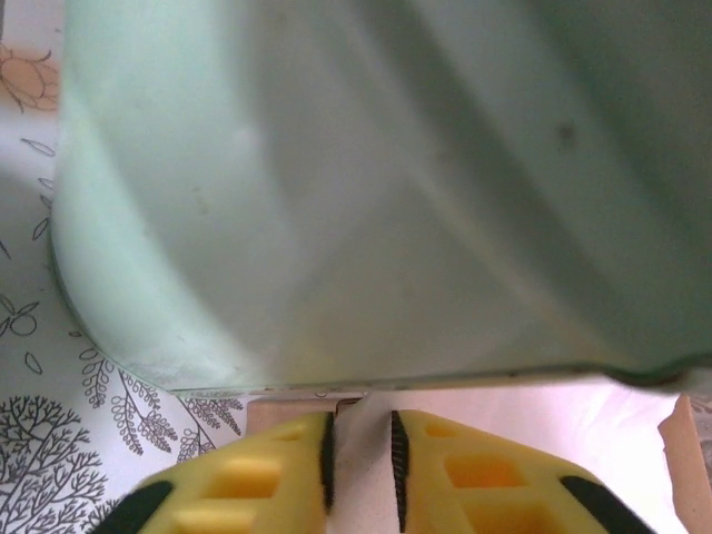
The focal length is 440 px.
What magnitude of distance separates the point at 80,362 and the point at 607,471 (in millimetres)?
204

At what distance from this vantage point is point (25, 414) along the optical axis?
0.371 ft

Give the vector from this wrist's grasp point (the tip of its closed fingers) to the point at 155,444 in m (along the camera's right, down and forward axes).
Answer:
(-0.062, 0.017, 0.035)

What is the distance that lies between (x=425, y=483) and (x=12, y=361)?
0.115 m

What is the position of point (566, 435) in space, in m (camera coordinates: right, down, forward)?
(0.084, 0.068, 0.174)

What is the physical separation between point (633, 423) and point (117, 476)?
207mm

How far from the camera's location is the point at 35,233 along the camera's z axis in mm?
124

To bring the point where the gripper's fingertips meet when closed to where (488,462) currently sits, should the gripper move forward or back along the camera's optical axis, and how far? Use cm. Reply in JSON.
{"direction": "back", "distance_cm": 2.3}

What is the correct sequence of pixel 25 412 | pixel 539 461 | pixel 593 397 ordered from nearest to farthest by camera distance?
pixel 539 461
pixel 25 412
pixel 593 397

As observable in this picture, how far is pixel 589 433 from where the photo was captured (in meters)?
0.180

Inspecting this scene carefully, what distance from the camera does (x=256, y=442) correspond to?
0.248 ft

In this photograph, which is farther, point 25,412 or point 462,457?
point 25,412

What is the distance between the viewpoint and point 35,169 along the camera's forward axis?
0.128m

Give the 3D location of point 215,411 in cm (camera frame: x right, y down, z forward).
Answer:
(-4.7, 4.7, 14.0)

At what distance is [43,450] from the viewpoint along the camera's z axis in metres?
0.113

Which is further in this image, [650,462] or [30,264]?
[650,462]

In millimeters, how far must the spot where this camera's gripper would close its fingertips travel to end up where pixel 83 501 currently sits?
83

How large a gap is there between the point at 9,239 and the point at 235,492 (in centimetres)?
10.3

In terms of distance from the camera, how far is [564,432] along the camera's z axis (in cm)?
17.3

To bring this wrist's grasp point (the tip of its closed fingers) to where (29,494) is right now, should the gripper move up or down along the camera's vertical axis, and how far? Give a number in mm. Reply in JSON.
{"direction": "down", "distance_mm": 22}

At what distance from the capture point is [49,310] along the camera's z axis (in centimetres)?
12.2

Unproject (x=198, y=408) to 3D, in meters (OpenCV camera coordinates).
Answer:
(-0.051, 0.045, 0.137)

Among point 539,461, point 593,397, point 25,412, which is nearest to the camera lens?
point 539,461

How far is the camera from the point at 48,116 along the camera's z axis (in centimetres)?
13.4

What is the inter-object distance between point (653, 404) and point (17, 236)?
253 millimetres

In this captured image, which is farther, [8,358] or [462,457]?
[8,358]
